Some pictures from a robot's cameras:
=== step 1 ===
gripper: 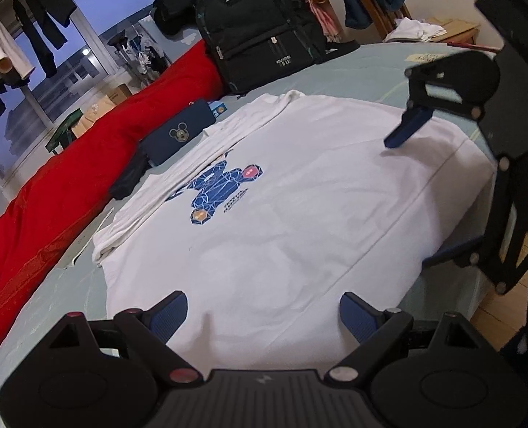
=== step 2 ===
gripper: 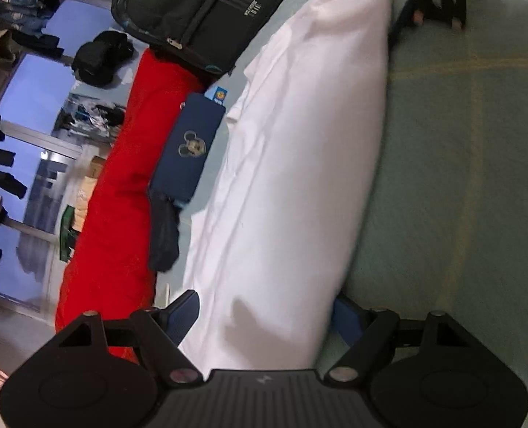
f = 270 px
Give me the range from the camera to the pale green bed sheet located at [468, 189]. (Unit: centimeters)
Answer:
9.8 centimeters.
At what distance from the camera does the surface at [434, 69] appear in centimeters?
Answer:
Its depth is about 12.6 centimeters.
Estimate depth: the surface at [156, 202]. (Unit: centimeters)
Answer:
It's about 51.7 centimeters away.
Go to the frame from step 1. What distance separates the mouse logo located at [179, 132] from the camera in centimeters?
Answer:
The camera is 64.0 centimeters from the mouse logo located at [179, 132].
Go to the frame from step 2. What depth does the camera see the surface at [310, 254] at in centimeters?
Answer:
It's about 15.7 centimeters away.
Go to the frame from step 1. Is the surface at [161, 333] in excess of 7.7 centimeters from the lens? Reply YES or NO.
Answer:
YES
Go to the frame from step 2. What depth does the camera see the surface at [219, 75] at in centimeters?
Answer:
Somewhere near 61.0 centimeters.
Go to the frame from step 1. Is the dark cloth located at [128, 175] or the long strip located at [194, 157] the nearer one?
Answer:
That would be the long strip.
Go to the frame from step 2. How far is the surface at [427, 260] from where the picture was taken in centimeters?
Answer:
Depth: 10.7 centimeters.
